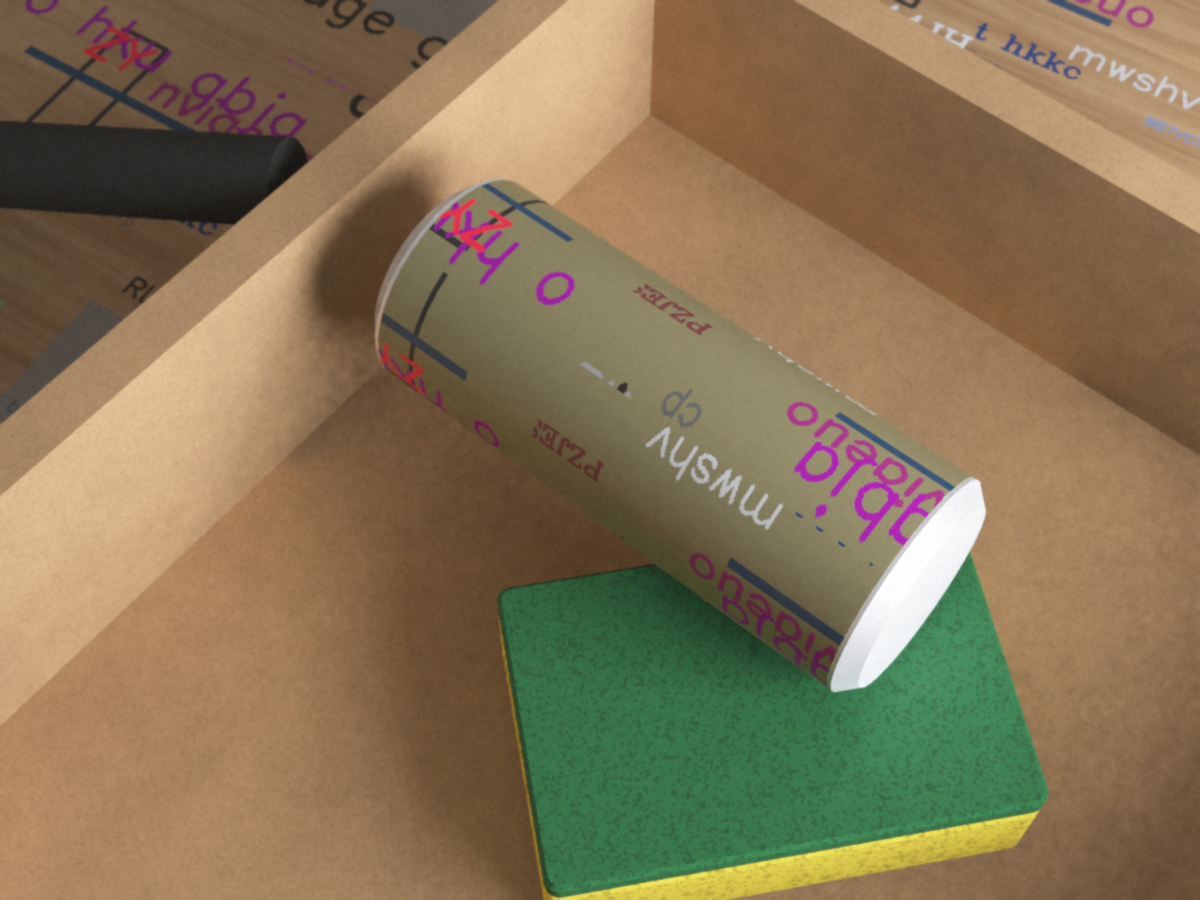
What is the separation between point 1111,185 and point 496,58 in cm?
14.7

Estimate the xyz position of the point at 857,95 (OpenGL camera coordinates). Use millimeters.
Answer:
(65, 89, -427)

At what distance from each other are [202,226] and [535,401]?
0.16 m

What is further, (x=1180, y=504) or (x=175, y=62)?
(x=175, y=62)

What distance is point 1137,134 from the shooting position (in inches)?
19.47

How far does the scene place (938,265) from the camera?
1.487 ft

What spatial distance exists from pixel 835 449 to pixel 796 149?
0.14 meters

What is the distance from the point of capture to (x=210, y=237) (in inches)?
18.68

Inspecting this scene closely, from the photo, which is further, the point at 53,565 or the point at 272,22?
the point at 272,22

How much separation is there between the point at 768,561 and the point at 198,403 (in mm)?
138

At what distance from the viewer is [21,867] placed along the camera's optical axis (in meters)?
0.38

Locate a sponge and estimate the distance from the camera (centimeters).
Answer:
[751,745], 36.3 centimeters

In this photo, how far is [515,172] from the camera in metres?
0.45

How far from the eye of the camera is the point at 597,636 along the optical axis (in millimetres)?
376

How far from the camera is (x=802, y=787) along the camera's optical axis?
0.36 m

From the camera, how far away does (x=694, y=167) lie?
484 millimetres

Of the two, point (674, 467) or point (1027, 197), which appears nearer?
point (674, 467)

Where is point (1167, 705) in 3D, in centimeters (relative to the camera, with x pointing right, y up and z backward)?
(13.4, -6.0, -40.2)
